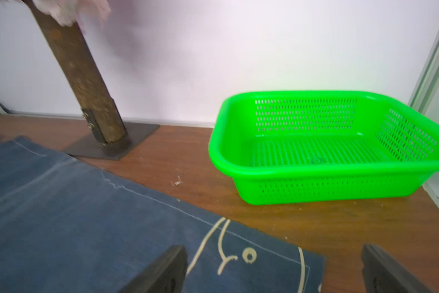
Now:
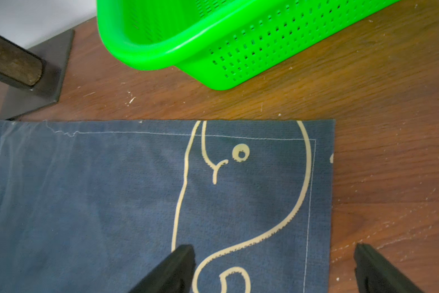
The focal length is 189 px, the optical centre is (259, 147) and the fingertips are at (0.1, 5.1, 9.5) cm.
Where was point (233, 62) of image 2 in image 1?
[269, 190]
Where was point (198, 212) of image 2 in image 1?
out of view
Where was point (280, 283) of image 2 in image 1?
out of view
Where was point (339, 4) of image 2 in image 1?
[341, 187]
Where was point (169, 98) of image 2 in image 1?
[206, 193]
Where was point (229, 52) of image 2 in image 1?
[271, 185]
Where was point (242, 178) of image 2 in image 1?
[245, 277]
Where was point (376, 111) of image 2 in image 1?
[355, 263]
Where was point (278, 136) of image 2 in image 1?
[282, 253]
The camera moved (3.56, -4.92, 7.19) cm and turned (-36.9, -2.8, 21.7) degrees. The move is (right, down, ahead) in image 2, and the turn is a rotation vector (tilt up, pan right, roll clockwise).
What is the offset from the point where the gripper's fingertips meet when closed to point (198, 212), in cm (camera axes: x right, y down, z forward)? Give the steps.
Match in image 1: out of view, so can't triangulate
Estimated depth: about 18.8 cm
Right of the camera: about -6.2 cm
Down from the camera: about 6.0 cm
Offset = (right, down, depth) - fingertips = (-6.2, 6.0, 18.8) - (0.1, 5.1, 9.5) = (-6.3, 0.9, 9.3) cm
Between the fingers? no
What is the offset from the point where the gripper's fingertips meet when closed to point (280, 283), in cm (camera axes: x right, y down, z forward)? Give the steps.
Match in image 1: out of view, so can't triangulate
Estimated depth: about 15.2 cm
Right of the camera: about 1.7 cm
Down from the camera: about 10.2 cm
Offset = (right, down, depth) - fingertips = (1.7, 10.2, 15.2) - (0.1, 5.1, 9.5) = (1.6, 5.1, 5.7) cm
Between the fingers? no
